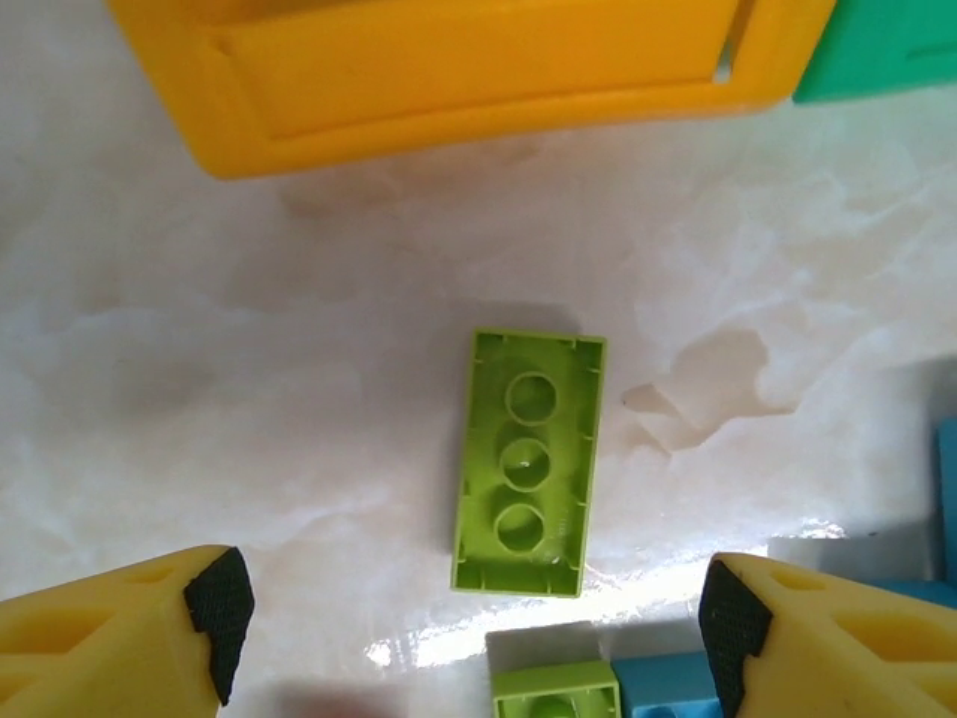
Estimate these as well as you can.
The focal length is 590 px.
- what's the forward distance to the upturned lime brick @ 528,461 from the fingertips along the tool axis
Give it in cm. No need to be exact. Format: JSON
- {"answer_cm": 5}
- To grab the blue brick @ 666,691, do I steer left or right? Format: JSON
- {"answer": "right"}
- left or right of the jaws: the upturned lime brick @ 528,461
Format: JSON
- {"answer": "right"}
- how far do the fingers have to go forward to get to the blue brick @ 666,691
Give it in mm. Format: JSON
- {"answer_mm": 25}
